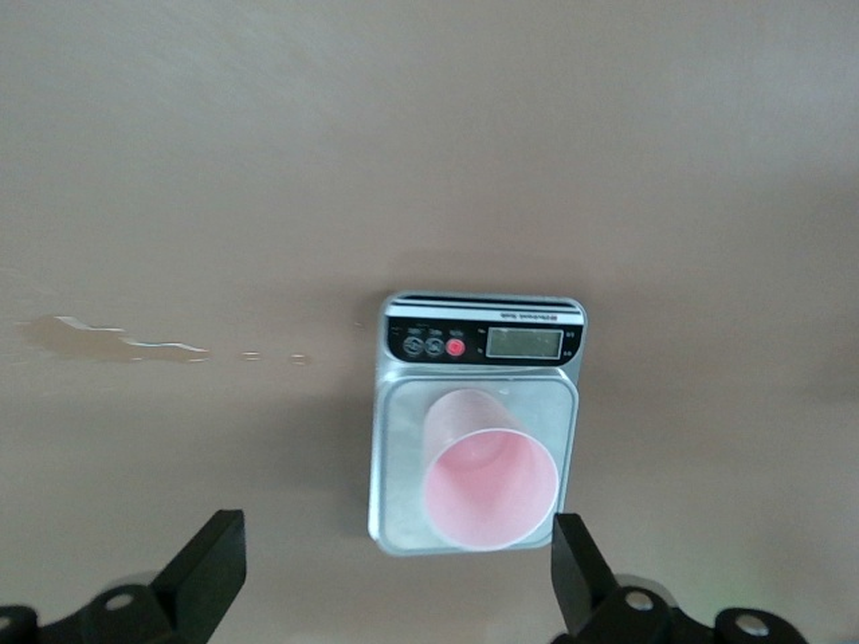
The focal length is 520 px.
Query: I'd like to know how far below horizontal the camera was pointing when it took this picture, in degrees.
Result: 71
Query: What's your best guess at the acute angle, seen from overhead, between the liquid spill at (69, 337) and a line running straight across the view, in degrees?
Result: 18
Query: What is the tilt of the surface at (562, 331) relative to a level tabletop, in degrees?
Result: 7
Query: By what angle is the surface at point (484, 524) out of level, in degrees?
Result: 59
